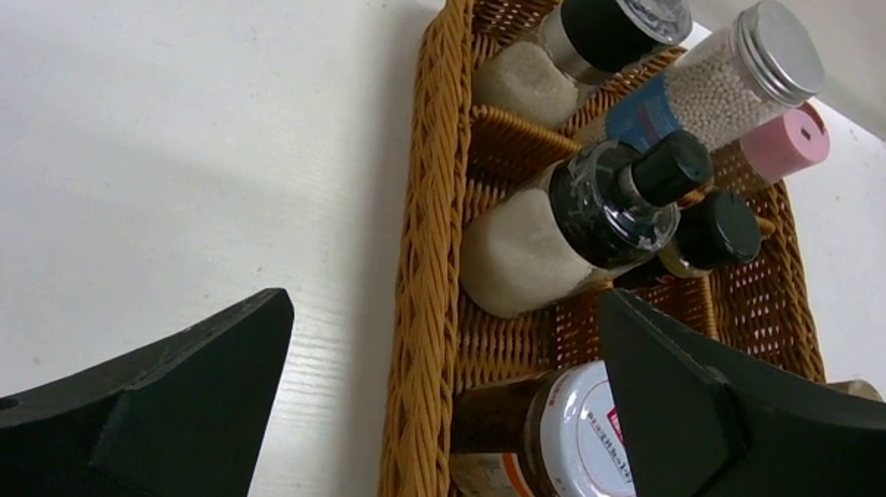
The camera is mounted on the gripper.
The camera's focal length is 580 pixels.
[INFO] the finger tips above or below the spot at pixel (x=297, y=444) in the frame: above
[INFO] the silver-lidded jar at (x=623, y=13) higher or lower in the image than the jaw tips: higher
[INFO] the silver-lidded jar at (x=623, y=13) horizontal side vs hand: right
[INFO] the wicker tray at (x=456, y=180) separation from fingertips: 0.14 m
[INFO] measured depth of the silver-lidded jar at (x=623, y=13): 0.27 m
